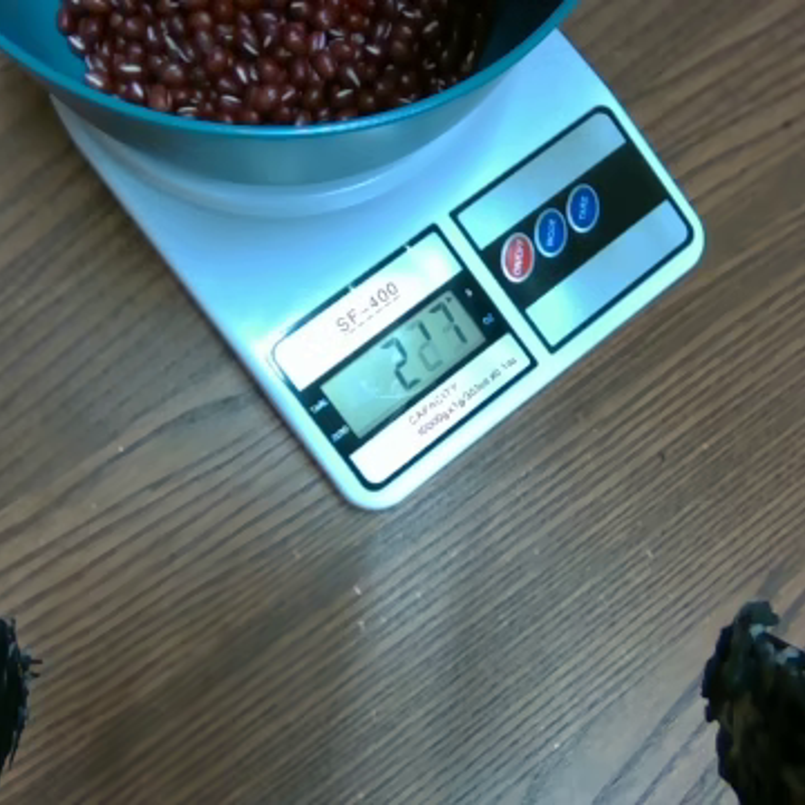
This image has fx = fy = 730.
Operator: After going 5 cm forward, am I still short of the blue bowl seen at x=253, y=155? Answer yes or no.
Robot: yes
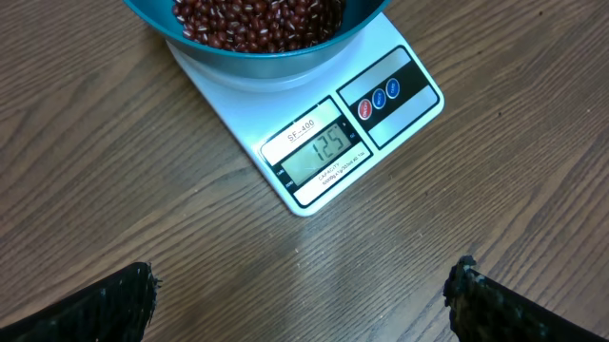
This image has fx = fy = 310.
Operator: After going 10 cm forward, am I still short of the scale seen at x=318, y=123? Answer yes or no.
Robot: yes
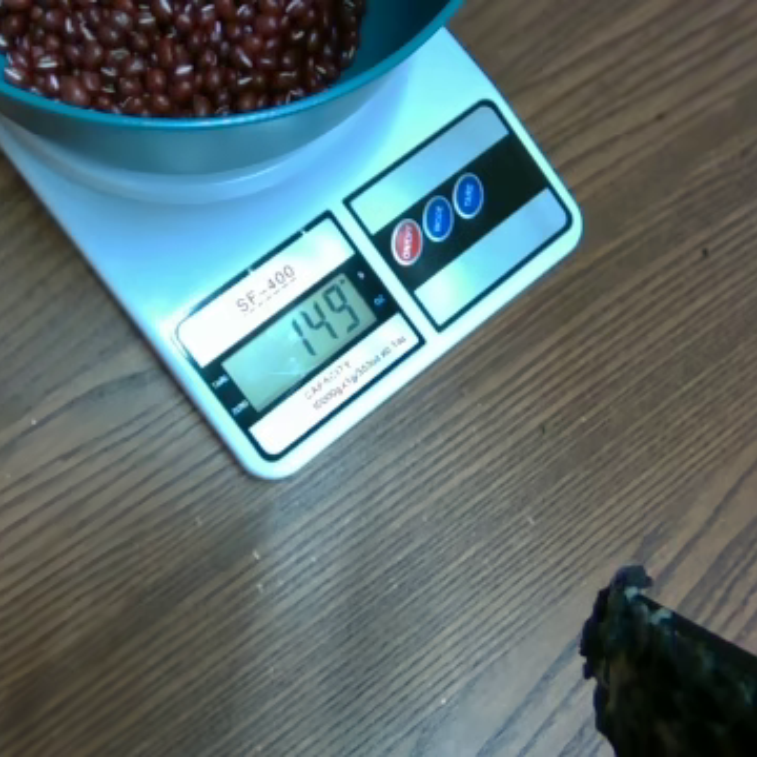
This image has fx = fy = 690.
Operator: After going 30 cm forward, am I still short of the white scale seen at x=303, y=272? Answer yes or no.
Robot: no
